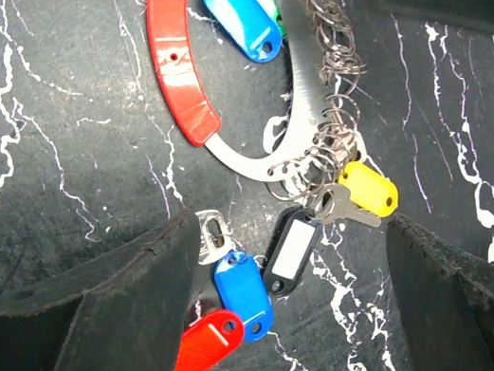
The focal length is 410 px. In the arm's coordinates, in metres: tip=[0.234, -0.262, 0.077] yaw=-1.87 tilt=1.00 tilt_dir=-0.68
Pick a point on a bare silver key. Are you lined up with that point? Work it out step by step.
Bare silver key: pixel (217, 244)
Where the gripper would land if lowered vertically: (229, 211)
Offset right in the picture ≈ -0.006 m
Offset up in the picture ≈ -0.015 m
Picture right, in the arm's axes = (cos(yaw), sin(yaw)) = (cos(-1.87), sin(-1.87)) = (-0.295, -0.956)
Picture up, in the arm's axes = (-sin(yaw), cos(yaw)) = (0.956, -0.295)
Move = offset right × picture right + offset up × picture up = -0.006 × (-0.295, -0.956) + (-0.015) × (0.956, -0.295) = (-0.013, 0.010) m
New position = tip + move = (0.234, -0.262) + (-0.013, 0.010) = (0.221, -0.252) m
Distance to move = √((-0.013)² + 0.010²) = 0.016 m
Lined up (within 0.02 m)? 0.016 < 0.02, so yes
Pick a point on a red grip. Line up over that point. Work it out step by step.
Red grip: pixel (197, 119)
Where the gripper would land if lowered vertically: (229, 211)
Offset right in the picture ≈ -0.018 m
Offset up in the picture ≈ 0.044 m
Picture right, in the arm's axes = (cos(yaw), sin(yaw)) = (cos(-1.87), sin(-1.87)) = (-0.295, -0.956)
Picture up, in the arm's axes = (-sin(yaw), cos(yaw)) = (0.956, -0.295)
Move = offset right × picture right + offset up × picture up = -0.018 × (-0.295, -0.956) + 0.044 × (0.956, -0.295) = (0.047, 0.004) m
New position = tip + move = (0.234, -0.262) + (0.047, 0.004) = (0.281, -0.258) m
Distance to move = √(0.047² + 0.004²) = 0.047 m
Lined up before moving (within 0.02 m)? 0.047 ≥ 0.02, so no
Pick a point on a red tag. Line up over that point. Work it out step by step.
Red tag: pixel (214, 335)
Where the gripper would land if lowered vertically: (229, 211)
Offset right in the picture ≈ -0.010 m
Offset up in the picture ≈ -0.055 m
Picture right, in the arm's axes = (cos(yaw), sin(yaw)) = (cos(-1.87), sin(-1.87)) = (-0.295, -0.956)
Picture up, in the arm's axes = (-sin(yaw), cos(yaw)) = (0.956, -0.295)
Move = offset right × picture right + offset up × picture up = -0.010 × (-0.295, -0.956) + (-0.055) × (0.956, -0.295) = (-0.050, 0.026) m
New position = tip + move = (0.234, -0.262) + (-0.050, 0.026) = (0.184, -0.236) m
Distance to move = √((-0.050)² + 0.026²) = 0.056 m
Lined up before moving (within 0.02 m)? 0.056 ≥ 0.02, so no
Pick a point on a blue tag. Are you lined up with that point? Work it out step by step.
Blue tag: pixel (236, 273)
Where the gripper would land if lowered vertically: (229, 211)
Offset right in the picture ≈ 0.003 m
Offset up in the picture ≈ -0.029 m
Picture right, in the arm's axes = (cos(yaw), sin(yaw)) = (cos(-1.87), sin(-1.87)) = (-0.295, -0.956)
Picture up, in the arm's axes = (-sin(yaw), cos(yaw)) = (0.956, -0.295)
Move = offset right × picture right + offset up × picture up = 0.003 × (-0.295, -0.956) + (-0.029) × (0.956, -0.295) = (-0.029, 0.006) m
New position = tip + move = (0.234, -0.262) + (-0.029, 0.006) = (0.205, -0.256) m
Distance to move = √((-0.029)² + 0.006²) = 0.030 m
Lined up (within 0.02 m)? 0.030 ≥ 0.02, so no
